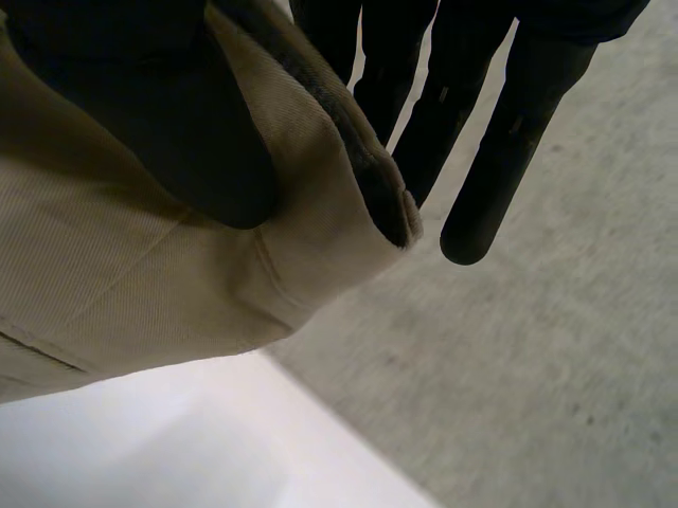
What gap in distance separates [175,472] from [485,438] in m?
0.390

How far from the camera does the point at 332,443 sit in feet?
1.561

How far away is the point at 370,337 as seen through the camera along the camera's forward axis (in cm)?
54.4

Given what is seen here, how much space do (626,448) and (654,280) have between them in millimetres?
203

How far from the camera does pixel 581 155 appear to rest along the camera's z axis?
505 mm

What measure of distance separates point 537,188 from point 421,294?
0.195 metres

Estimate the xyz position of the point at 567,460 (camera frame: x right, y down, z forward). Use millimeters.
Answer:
(284, 258, 505)

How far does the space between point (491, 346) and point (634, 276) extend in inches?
7.34

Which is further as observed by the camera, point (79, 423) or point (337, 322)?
point (337, 322)

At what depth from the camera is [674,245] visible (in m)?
0.484

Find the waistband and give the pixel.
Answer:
[213,266]

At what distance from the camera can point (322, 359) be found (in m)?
0.554

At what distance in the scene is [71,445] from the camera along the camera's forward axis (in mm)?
254

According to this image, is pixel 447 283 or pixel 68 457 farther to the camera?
pixel 447 283

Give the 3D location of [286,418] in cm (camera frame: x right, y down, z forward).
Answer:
(-5.3, 18.4, 45.4)

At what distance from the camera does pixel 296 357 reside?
560mm

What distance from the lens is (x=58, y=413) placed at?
0.868 feet
